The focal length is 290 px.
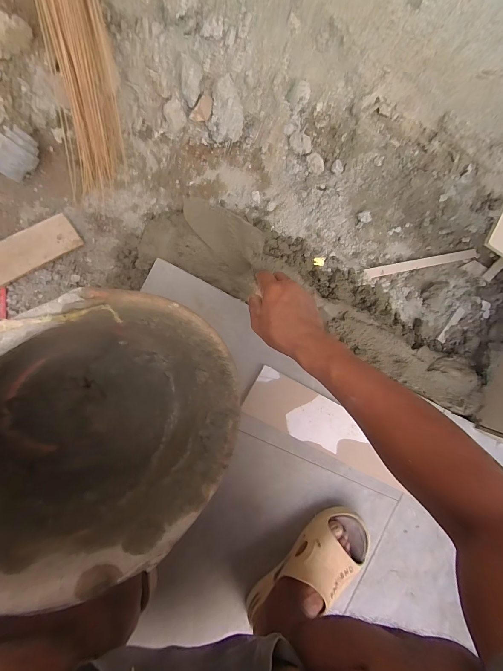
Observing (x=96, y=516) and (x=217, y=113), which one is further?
(x=217, y=113)

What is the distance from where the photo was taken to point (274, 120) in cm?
53.1

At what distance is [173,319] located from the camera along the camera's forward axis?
318 millimetres

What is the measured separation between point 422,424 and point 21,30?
76.2 centimetres

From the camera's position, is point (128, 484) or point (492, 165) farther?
point (492, 165)

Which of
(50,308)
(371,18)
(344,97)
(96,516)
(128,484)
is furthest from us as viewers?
(344,97)

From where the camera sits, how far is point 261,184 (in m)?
0.558

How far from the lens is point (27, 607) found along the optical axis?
22.3cm

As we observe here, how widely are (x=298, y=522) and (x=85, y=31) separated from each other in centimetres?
79.1

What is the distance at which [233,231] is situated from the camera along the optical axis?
42.7 centimetres

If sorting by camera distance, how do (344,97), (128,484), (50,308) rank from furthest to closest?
1. (344,97)
2. (128,484)
3. (50,308)

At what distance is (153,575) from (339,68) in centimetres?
92.3

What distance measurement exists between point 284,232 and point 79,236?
367 mm

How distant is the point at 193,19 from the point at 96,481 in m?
0.717

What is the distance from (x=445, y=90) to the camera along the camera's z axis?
1.600 feet

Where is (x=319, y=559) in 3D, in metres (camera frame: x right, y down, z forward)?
(0.112, 0.368, 0.475)

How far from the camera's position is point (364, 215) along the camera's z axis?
57.2 cm

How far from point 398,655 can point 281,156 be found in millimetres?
686

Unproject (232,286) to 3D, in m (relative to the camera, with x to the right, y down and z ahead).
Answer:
(-0.033, -0.086, 0.507)

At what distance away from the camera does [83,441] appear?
0.414m

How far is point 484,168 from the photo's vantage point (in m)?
0.562

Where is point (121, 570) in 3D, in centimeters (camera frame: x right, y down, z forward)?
(-12.1, 21.9, 26.9)

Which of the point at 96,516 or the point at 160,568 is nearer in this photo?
the point at 96,516
